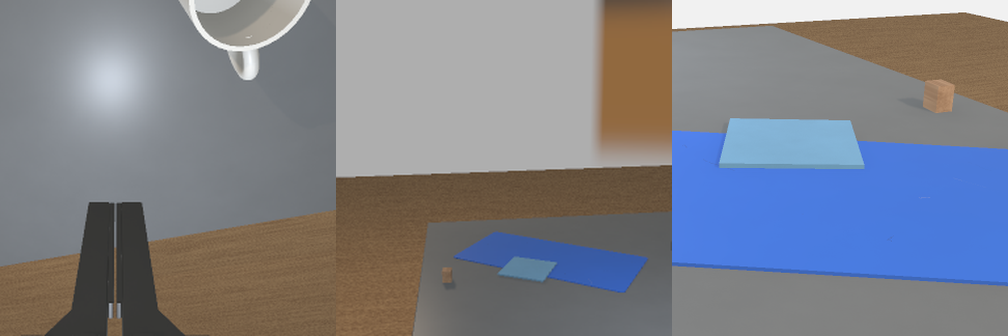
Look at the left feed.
Is pixel 304,46 nearer the camera than pixel 328,243 is? Yes or no?
Yes.
Compare the depth of pixel 205,154 and pixel 122,65; which is closer to the camera? Tell me briefly.
That would be pixel 122,65.
how far away is pixel 114,331 from the camera in this shot
Tell me briefly.
2.22 meters or so.
depth of pixel 313,322
Tell me briefly.
Close to 2.26 meters.
how far apart pixel 328,243 and pixel 114,331
Tell me briefly.
That's roughly 1.45 meters.
i need the depth for pixel 265,267
Tell me briefly.
Close to 1.85 meters.
Give the 3D distance separating pixel 205,154 and pixel 313,322. Tell me briefly.
About 2.29 meters.
